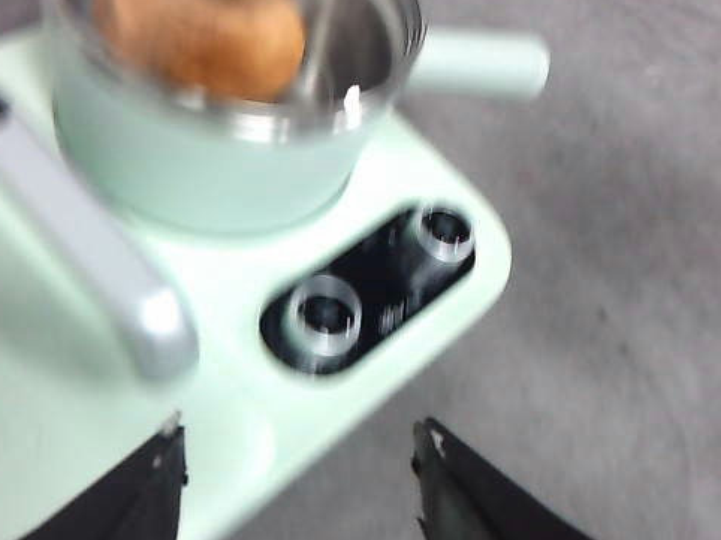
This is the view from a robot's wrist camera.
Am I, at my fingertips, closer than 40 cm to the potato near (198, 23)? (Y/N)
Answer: Y.
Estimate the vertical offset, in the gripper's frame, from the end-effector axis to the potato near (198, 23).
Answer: Up 7.2 cm.
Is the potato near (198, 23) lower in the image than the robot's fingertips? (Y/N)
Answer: N.
